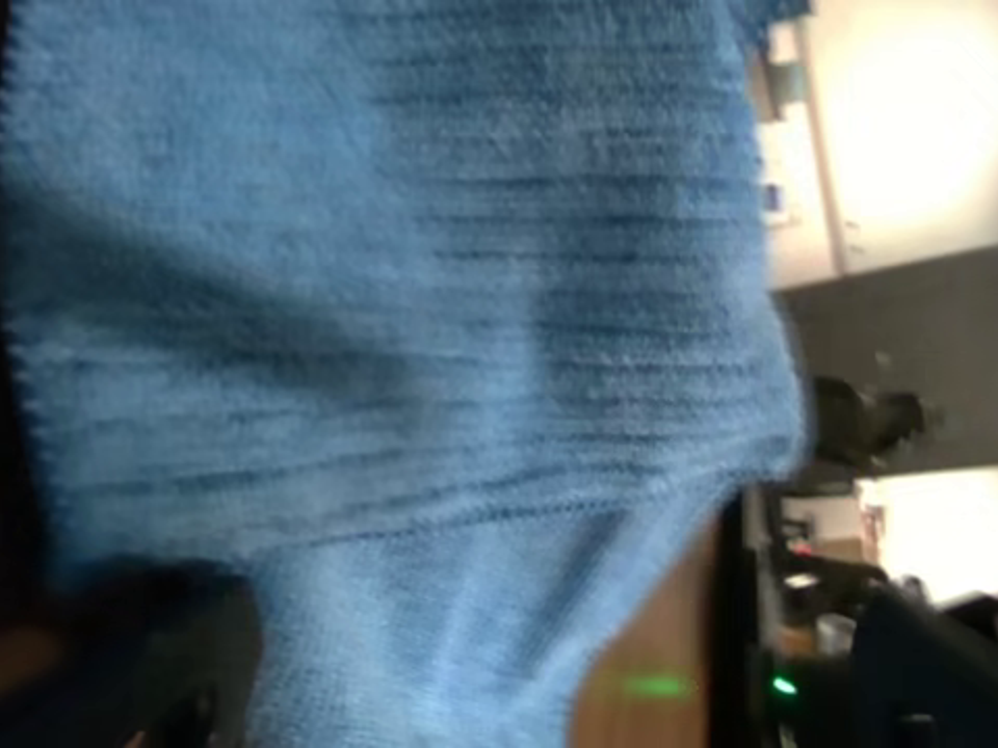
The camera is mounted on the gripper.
Measured from the fingertips in the gripper frame, the ribbed blue cloth at x=408, y=385 lies 2 centimetres to the left, 2 centimetres up and 3 centimetres forward.
